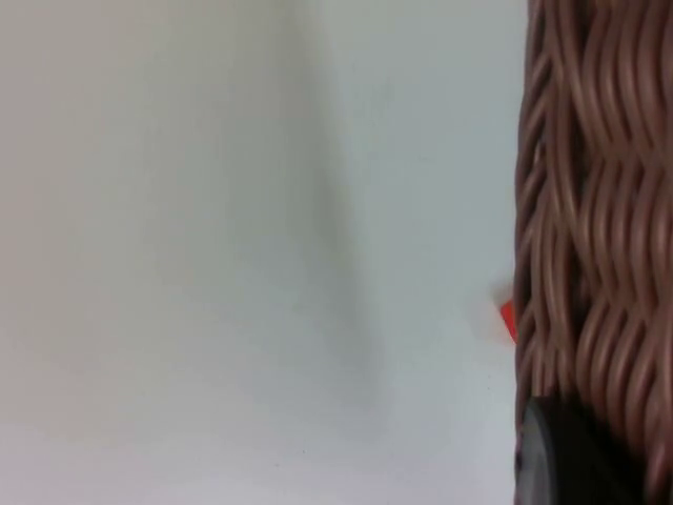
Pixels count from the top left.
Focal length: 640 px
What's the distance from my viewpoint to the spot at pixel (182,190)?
In camera coordinates, the spot at pixel (182,190) has a depth of 13.3 inches.
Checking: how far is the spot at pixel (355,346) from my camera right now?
The spot at pixel (355,346) lies at roughly 14.8 inches from the camera.
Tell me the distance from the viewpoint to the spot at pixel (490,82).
The camera depth at the spot at pixel (490,82) is 17.9 inches.
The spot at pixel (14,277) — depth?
In camera coordinates, the spot at pixel (14,277) has a depth of 11.6 inches.
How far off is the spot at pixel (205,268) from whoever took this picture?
From the lens, the spot at pixel (205,268) is about 13.3 inches away.
